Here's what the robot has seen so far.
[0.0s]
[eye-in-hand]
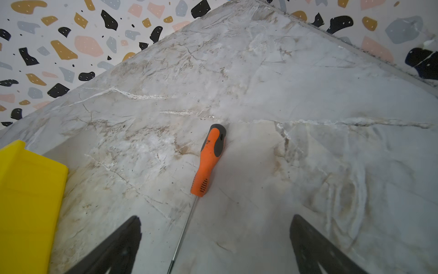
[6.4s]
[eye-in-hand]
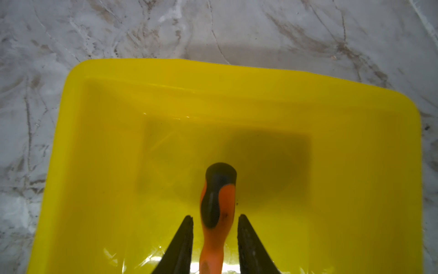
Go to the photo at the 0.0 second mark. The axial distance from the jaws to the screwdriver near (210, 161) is eight centimetres.
